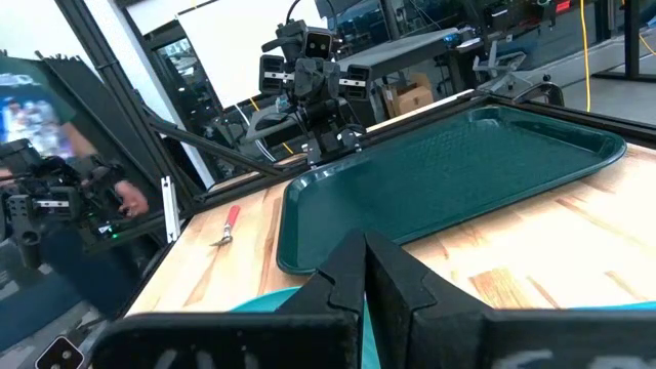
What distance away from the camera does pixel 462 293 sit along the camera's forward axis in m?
0.065

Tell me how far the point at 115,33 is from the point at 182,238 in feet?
11.512

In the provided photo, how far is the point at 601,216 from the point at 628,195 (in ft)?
0.164

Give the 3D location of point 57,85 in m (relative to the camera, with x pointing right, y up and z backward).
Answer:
(-2.319, 0.854, -2.813)

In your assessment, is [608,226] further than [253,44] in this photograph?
No

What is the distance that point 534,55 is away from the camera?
3.562 meters

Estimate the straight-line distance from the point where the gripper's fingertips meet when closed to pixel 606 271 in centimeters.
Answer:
28.0

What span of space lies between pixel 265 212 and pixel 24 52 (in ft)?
11.365

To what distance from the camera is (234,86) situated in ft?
11.185

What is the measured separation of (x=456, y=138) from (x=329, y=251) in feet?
1.211

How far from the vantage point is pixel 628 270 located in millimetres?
268

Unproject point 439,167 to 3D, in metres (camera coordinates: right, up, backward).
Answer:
(0.186, 0.030, -0.561)

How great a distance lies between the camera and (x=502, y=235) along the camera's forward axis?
36.2 centimetres

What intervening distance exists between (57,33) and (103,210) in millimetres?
3339

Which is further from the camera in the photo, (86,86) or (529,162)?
(86,86)

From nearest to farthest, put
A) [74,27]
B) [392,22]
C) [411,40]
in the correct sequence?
1. [74,27]
2. [411,40]
3. [392,22]

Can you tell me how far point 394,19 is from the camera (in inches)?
73.41

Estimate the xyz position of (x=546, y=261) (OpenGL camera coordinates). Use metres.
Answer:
(0.202, -0.071, -0.305)

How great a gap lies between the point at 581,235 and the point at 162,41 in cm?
401.0

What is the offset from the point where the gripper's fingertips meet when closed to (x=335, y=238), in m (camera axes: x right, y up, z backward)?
(-0.001, -0.056, -0.364)

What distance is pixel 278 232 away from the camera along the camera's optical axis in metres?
0.550

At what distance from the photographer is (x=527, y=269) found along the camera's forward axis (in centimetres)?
30.6

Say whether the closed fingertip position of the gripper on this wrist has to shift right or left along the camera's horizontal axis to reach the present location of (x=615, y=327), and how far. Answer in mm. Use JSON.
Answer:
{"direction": "right", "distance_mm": 19}

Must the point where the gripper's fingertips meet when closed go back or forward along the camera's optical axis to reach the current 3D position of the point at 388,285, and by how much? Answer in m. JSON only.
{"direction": "back", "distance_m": 0.036}

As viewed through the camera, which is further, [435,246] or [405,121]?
[405,121]

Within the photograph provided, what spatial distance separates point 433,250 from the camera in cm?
37.9

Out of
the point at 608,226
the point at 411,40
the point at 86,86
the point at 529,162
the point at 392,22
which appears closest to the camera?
the point at 608,226
